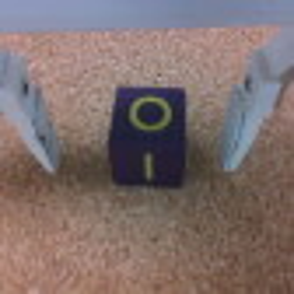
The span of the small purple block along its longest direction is 4.5 cm.
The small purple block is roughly 3.2 cm across.
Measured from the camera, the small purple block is 16.0 cm away.
